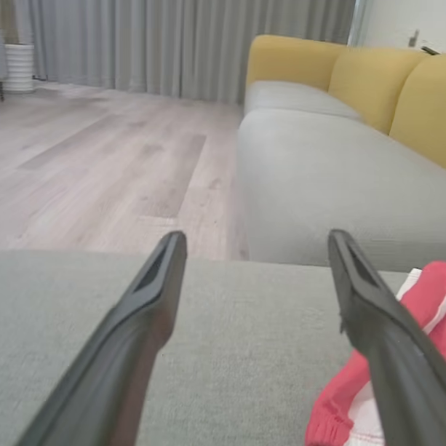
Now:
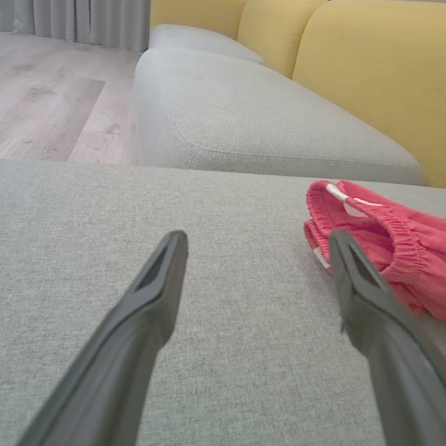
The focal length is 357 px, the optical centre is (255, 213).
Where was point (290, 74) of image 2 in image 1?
[387, 130]
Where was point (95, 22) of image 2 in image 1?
[197, 78]
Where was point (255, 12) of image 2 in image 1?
[347, 65]
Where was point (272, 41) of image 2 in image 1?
[368, 95]
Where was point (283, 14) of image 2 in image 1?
[380, 70]
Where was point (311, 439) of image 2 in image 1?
out of view
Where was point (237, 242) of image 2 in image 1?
hidden
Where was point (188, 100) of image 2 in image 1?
[299, 175]
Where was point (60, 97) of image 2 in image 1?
[168, 152]
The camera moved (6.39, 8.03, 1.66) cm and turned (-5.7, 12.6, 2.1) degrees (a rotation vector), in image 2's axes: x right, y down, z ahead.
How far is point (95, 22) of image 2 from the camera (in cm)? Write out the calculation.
Match in image 1: (197, 78)
Lens distortion: small
Corrected for the turn = (197, 78) rotated by (5.7, -12.6, -2.1) degrees = (101, 29)
Shift in y = 29 - 22 = 7 px, too small to triangulate
Estimated depth: about 308.9 cm
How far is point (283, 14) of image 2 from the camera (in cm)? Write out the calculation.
Match in image 1: (380, 70)
Lens distortion: small
Corrected for the turn = (380, 70) rotated by (5.7, -12.6, -2.1) degrees = (295, 32)
Shift in y = 32 - 14 = 18 px
Pixels from centre = 32 - 213 = -181 px
Depth = (focal length * move down - pixels from centre * move ahead) / shift = (357 * 8.03 - (-181) * 1.66) / 18 = (2866.71 - (-300.46)) / 18 = 3167.17 / 18 = 176.0 cm
